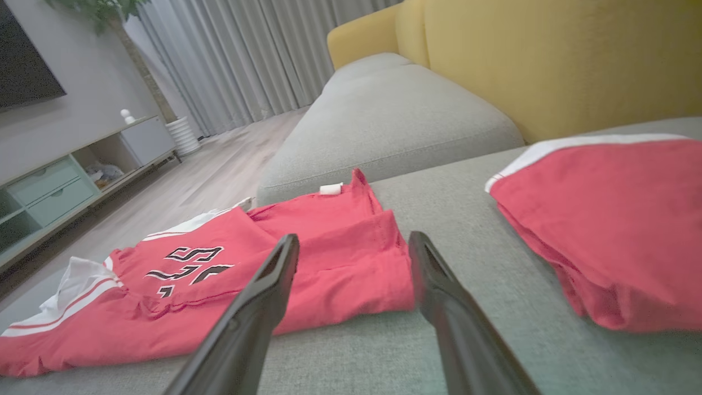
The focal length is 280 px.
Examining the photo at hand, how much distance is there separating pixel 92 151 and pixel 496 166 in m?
3.068

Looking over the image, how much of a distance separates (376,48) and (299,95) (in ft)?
4.352

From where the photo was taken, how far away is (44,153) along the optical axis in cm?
191.9

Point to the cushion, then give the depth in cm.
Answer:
(620,230), 14.0 cm

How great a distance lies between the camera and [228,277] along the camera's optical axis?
0.721 feet

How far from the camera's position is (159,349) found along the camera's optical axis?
186 millimetres

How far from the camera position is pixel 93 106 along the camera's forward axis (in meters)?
2.385

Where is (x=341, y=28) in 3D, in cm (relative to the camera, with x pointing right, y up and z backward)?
(-8.8, 154.0, -263.3)

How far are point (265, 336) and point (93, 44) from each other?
369.1 centimetres

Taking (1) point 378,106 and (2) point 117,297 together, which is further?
(1) point 378,106

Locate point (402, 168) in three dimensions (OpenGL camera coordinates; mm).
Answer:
(95, 54, -523)

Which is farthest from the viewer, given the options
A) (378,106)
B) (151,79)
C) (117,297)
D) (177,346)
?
(151,79)

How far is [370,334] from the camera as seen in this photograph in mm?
159

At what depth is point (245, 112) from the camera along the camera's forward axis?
143.35 inches

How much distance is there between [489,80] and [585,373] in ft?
2.401

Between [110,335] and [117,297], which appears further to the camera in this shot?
[117,297]

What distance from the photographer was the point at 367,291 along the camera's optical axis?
6.87 inches

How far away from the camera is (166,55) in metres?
3.360
